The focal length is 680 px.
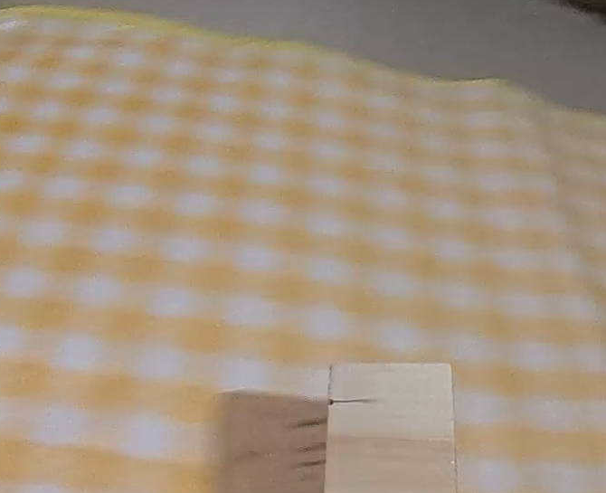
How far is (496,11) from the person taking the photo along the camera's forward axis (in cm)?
74.5

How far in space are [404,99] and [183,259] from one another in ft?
0.85

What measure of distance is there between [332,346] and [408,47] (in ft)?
1.26

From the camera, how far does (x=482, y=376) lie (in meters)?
0.34

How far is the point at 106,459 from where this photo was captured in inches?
10.25

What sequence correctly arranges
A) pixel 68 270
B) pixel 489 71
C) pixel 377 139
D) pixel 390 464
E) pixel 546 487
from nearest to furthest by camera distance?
1. pixel 390 464
2. pixel 546 487
3. pixel 68 270
4. pixel 377 139
5. pixel 489 71

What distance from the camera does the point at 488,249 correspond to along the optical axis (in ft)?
1.37

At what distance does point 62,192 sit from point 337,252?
0.17 meters

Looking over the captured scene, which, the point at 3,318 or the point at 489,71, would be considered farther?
the point at 489,71

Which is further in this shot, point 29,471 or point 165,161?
point 165,161

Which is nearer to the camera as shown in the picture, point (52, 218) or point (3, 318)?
point (3, 318)

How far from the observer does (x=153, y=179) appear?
402 millimetres

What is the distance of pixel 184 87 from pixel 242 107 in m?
0.05

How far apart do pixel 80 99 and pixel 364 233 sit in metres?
0.22

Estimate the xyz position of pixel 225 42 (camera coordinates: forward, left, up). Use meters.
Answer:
(0.547, 0.067, 0.172)

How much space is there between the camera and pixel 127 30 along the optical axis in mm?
532

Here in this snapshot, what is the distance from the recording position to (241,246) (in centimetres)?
37.3

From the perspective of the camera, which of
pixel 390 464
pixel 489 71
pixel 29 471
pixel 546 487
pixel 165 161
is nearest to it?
pixel 390 464

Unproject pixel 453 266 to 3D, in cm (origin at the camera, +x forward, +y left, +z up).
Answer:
(39.9, -9.0, -1.1)

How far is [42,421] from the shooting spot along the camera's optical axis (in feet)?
0.88

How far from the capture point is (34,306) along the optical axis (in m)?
0.32

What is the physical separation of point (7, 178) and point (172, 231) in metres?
0.11

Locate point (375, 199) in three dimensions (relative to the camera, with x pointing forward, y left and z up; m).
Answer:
(0.432, -0.046, 0.031)
